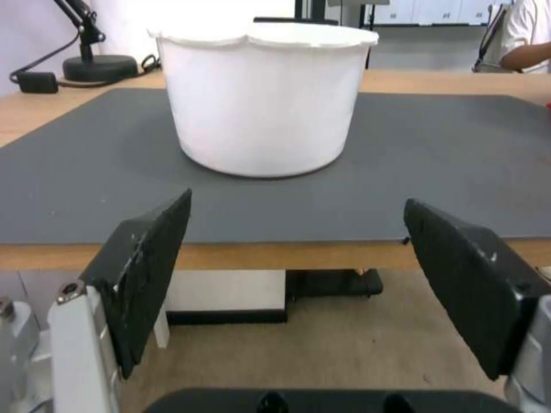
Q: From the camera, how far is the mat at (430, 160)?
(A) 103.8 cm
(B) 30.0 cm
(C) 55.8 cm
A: B
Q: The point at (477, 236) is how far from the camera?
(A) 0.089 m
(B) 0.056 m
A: A
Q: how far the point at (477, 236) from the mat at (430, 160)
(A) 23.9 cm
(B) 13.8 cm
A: A
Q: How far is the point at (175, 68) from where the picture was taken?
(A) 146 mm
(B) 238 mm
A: B
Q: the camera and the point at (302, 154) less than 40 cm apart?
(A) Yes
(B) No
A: A
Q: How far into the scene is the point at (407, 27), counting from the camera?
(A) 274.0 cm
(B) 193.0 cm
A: A
